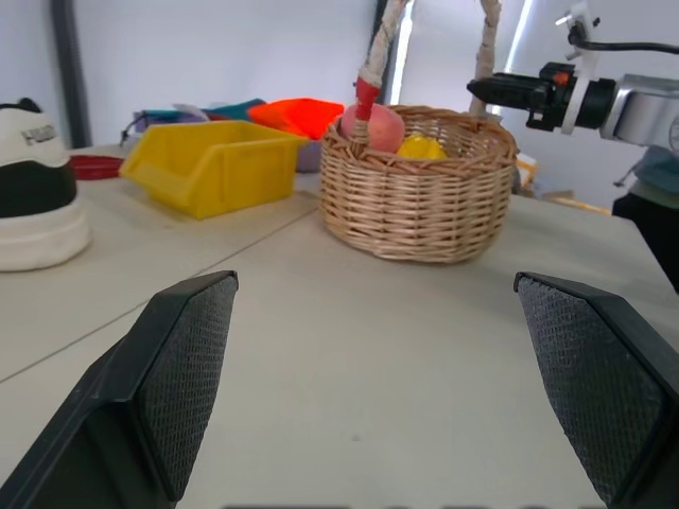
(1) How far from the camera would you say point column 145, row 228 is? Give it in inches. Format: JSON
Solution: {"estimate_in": 16.4}
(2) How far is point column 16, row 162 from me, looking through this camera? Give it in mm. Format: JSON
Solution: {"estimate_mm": 291}
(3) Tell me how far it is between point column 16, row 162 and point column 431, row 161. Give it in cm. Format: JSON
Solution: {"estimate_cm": 31.2}
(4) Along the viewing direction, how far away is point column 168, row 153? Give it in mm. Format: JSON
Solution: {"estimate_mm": 493}
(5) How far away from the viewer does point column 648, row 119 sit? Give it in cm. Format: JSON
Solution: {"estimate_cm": 36.8}
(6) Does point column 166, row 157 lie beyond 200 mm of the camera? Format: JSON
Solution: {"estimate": true}
